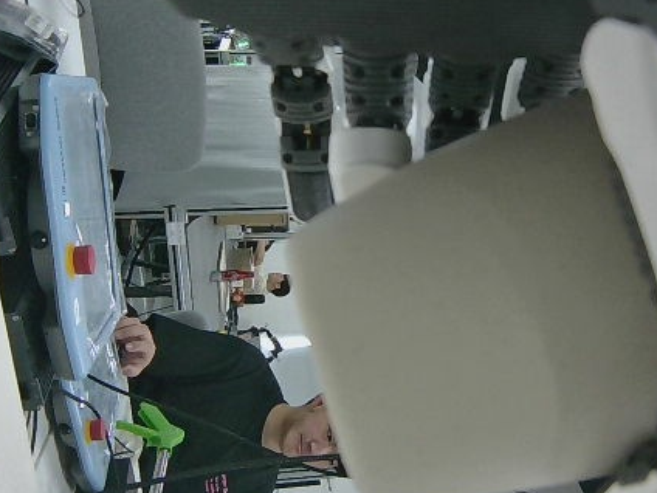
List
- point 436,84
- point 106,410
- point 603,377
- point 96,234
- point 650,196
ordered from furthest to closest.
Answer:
point 106,410 → point 96,234 → point 436,84 → point 603,377 → point 650,196

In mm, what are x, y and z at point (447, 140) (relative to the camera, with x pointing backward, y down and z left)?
(-157, -23, -26)

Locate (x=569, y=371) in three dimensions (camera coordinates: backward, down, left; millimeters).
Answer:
(-103, 18, -35)

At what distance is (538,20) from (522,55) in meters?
0.010

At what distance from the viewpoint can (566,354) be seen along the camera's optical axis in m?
0.103

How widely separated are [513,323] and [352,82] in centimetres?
5.8

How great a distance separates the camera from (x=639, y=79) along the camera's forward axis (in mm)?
76

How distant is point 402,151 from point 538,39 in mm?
48

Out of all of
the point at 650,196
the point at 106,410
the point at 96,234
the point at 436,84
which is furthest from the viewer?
the point at 106,410

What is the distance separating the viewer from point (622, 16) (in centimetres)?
7.7

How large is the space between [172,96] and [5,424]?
128.5 cm

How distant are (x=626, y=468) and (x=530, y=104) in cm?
7.4

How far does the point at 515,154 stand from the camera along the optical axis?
0.110 metres

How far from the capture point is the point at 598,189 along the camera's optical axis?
0.340ft

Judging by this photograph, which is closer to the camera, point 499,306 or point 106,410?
point 499,306

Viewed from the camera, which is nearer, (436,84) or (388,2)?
(388,2)

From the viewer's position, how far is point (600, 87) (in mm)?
82

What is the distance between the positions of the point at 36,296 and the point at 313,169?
597mm

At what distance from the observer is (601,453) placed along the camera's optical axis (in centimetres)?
10.8

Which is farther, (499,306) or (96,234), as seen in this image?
(96,234)

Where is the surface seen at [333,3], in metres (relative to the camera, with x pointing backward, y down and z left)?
(-0.094, -0.032, -0.001)

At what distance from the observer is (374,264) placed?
0.113m

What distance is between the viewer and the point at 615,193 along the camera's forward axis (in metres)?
0.103
